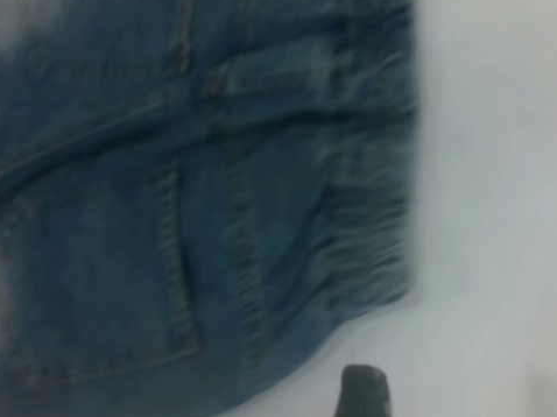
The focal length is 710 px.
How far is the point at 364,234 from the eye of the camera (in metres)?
0.364

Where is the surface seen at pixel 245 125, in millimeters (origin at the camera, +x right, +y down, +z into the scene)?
(-19, -47, 401)

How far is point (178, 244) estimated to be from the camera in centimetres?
40.9

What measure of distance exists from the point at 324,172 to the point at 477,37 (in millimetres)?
108

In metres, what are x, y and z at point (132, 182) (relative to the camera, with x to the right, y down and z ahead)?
(-0.088, -0.016, 0.431)

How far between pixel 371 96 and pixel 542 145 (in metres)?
0.091

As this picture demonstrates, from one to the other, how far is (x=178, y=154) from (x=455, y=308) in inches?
7.19

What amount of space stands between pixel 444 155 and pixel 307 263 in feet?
0.302

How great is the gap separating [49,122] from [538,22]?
294 millimetres

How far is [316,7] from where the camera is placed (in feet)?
1.338

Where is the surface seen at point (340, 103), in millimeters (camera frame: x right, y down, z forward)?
(34, -57, 382)

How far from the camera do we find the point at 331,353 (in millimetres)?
370

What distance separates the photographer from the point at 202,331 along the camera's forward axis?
0.390 metres

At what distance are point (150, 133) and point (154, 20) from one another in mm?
72

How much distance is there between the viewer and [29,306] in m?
0.441

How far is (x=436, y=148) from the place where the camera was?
14.66 inches

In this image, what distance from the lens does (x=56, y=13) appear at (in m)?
0.476

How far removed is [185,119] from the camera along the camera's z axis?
41.5 cm
